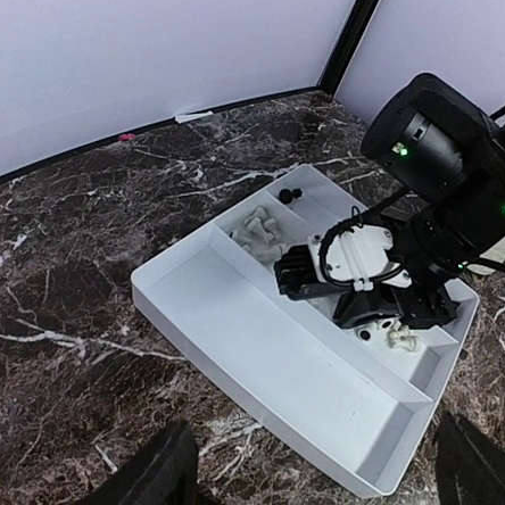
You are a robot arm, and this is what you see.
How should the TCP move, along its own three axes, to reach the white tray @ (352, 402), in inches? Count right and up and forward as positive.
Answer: 1.4, -7.0, 6.7
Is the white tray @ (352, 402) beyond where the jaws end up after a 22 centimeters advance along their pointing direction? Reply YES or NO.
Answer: NO
